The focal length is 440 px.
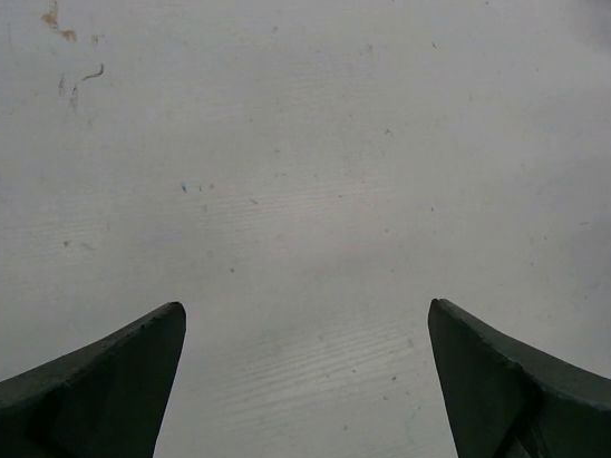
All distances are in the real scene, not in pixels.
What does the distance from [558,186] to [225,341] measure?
1.030ft

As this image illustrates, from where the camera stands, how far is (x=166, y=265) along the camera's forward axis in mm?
287

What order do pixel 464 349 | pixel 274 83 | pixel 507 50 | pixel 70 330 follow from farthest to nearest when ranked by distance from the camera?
1. pixel 507 50
2. pixel 274 83
3. pixel 70 330
4. pixel 464 349

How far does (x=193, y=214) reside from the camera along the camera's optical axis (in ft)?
0.964

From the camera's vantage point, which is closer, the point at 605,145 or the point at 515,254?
the point at 515,254

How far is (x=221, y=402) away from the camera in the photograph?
28.8 centimetres

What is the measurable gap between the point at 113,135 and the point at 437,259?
24.8cm

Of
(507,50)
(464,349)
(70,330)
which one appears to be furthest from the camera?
(507,50)

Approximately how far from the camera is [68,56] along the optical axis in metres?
0.283

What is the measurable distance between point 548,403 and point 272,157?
10.39 inches

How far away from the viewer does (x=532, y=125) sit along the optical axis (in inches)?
14.76

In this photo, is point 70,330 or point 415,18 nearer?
point 70,330

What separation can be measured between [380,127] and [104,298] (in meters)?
0.228

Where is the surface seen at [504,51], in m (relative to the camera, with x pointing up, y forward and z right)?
(0.157, 0.374, 0.176)

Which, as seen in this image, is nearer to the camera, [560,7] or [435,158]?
[435,158]

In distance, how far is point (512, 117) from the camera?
1.214 ft

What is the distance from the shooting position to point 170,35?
0.300 m

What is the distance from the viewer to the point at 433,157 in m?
0.345

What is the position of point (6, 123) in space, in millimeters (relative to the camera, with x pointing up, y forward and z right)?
(64, 271, -180)

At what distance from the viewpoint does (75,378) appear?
85 mm

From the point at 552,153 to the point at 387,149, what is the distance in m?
0.165

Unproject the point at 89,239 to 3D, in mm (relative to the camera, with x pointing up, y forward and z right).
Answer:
(-6, 277, -134)

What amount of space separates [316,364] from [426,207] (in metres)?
0.147
